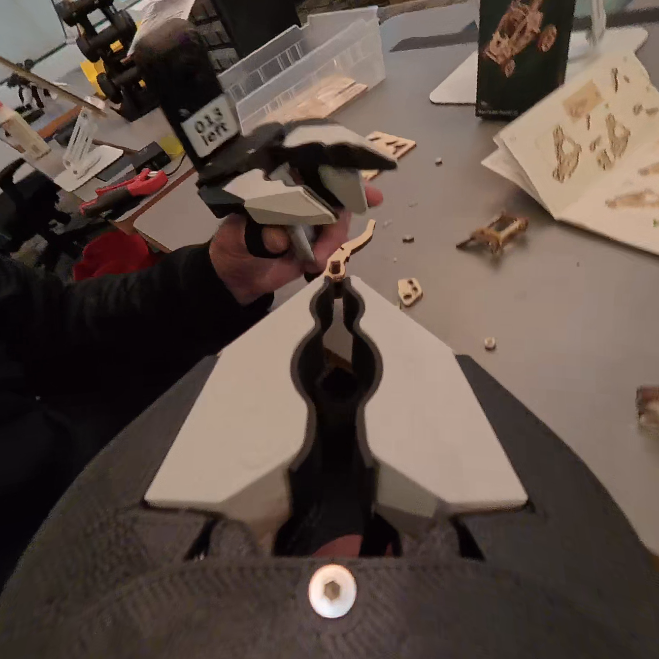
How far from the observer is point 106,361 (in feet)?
1.354

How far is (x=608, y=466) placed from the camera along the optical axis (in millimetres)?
220

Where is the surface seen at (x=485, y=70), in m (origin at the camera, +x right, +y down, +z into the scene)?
(0.178, -0.295, 0.438)

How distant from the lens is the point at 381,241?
41.5cm

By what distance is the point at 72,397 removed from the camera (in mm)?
409

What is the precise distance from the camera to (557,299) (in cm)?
29.4

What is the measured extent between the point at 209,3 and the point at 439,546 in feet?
3.140

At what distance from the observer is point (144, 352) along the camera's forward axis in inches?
15.97

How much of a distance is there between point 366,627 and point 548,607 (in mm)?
22

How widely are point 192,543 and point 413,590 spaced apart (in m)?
0.032

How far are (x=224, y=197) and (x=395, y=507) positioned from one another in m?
0.229

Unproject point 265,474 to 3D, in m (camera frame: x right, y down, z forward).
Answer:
(-0.011, 0.025, 0.069)

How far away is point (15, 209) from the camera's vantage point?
1.926m

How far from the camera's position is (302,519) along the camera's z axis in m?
0.319

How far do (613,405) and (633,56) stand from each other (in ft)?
1.095

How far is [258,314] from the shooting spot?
15.44 inches

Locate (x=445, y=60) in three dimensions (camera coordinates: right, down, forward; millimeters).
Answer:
(190, -438, 628)
